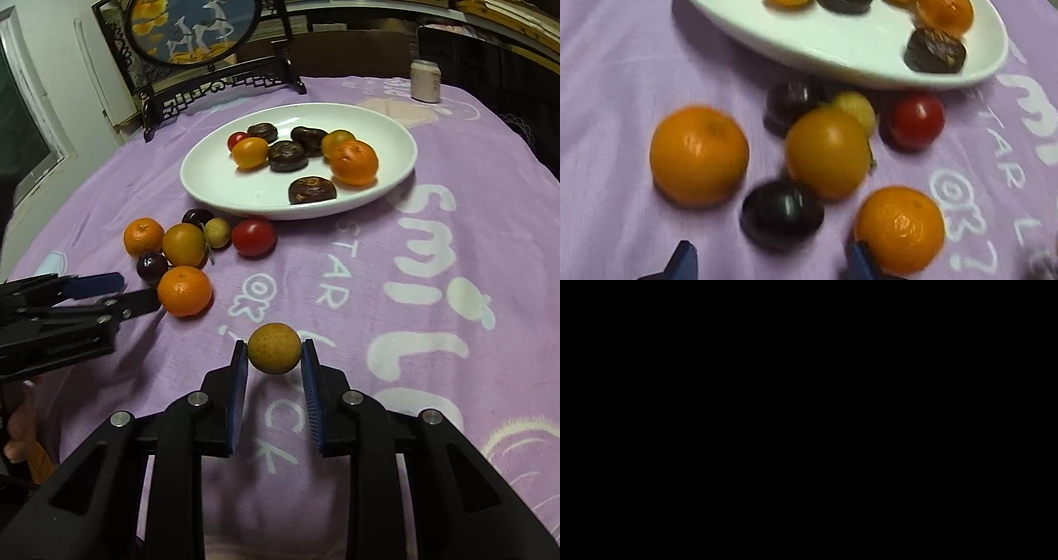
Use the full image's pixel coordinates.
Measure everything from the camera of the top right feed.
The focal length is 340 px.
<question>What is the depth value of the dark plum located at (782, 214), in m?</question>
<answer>0.118</answer>
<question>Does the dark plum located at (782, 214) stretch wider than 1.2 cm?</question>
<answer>Yes.</answer>
